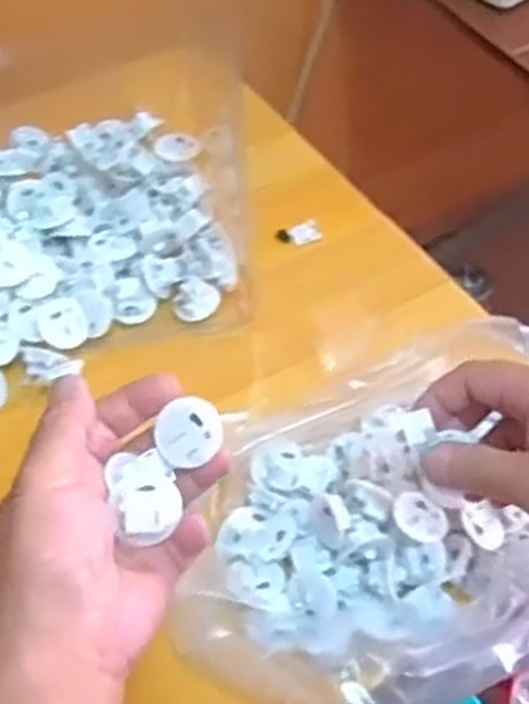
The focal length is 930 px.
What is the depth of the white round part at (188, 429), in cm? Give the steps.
Opposite edges: (188, 396), (188, 471)
Physical span ≈ 3.6 cm
Span in pixels = 471 − 396 = 75 px
Distance = focal length × physical span / span in pixels = 930 × 3.6 / 75 = 44.6 cm
